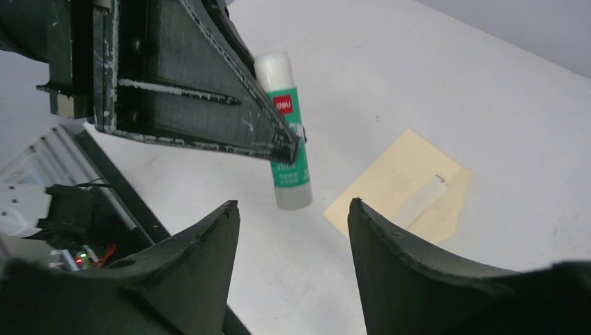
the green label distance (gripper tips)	1.6 cm
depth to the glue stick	14.0 cm
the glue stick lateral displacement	1.0 cm left
